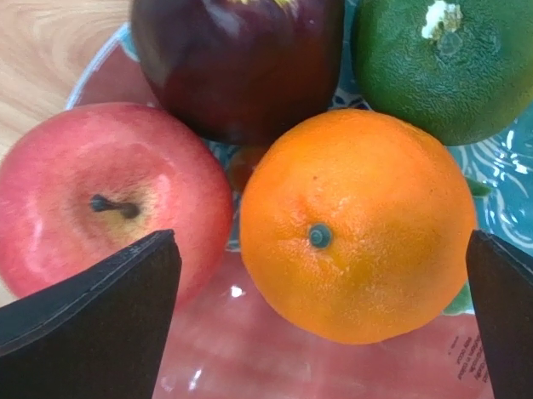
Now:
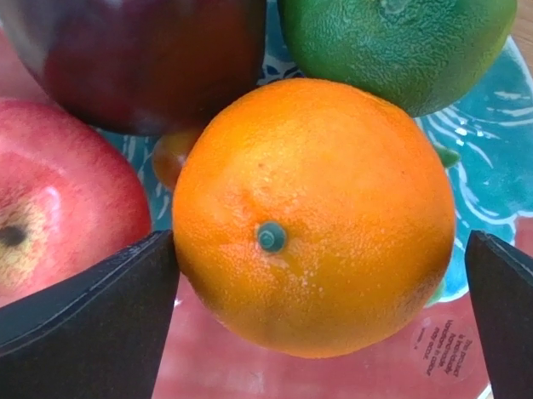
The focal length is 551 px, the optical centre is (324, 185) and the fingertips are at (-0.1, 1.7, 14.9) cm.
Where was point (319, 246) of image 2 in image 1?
[358, 245]
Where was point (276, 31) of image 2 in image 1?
[347, 66]
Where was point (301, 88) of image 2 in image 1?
[352, 117]
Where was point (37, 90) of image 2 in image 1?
[154, 100]
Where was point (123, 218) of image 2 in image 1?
[216, 205]
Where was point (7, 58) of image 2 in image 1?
[128, 74]
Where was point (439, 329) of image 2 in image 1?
[471, 339]
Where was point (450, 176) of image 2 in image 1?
[489, 202]
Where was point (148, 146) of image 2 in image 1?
[228, 156]
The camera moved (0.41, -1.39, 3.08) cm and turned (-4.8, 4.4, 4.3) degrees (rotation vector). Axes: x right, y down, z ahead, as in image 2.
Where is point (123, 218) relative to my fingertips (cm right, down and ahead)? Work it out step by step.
In image 1: (216, 205)
Lens distortion: small
Corrected for the turn = (216, 205) rotated by (4.8, -4.4, -4.3) degrees = (171, 169)
Parallax in y = 169 - 218 = -49 px
Pixels from centre = 169 - 185 = -16 px
Depth = (focal length * move down - pixels from centre * move ahead) / parallax = (551 * (-1.39) - (-16) * 3.08) / (-49) = (-765.89 - (-49.28)) / (-49) = -716.61 / (-49) = 14.6 cm
Right of the camera = (x - centre x) * depth / focal length = (123 - 324) * 14.6 / 551 = -5.3 cm
Down from the camera = (y - centre y) * depth / focal length = (218 - 185) * 14.6 / 551 = 0.9 cm
From the fingertips = (right, down, depth) - fingertips = (-5.3, 0.9, 14.6) - (-0.1, 1.7, 14.9) = (-5.2, -0.8, -0.3) cm
Would the fingertips close on that exact spot? no
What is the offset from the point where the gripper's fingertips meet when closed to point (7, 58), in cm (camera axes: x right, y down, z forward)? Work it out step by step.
In image 1: (128, 74)
Lens distortion: small
Corrected for the turn = (128, 74) rotated by (4.8, -4.4, -4.3) degrees = (64, 38)
Parallax in x = 64 - 7 = 57 px
Pixels from centre = 64 - 324 = -260 px
Depth = (focal length * move right - pixels from centre * move ahead) / parallax = (551 * 0.41 - (-260) * 3.08) / 57 = (225.91 - (-800.8)) / 57 = 1026.71 / 57 = 18.0 cm
Right of the camera = (x - centre x) * depth / focal length = (7 - 324) * 18.0 / 551 = -10.4 cm
Down from the camera = (y - centre y) * depth / focal length = (58 - 185) * 18.0 / 551 = -4.1 cm
From the fingertips = (right, down, depth) - fingertips = (-10.4, -4.1, 18.0) - (-0.1, 1.7, 14.9) = (-10.3, -5.8, 3.1) cm
Would the fingertips close on that exact spot? no
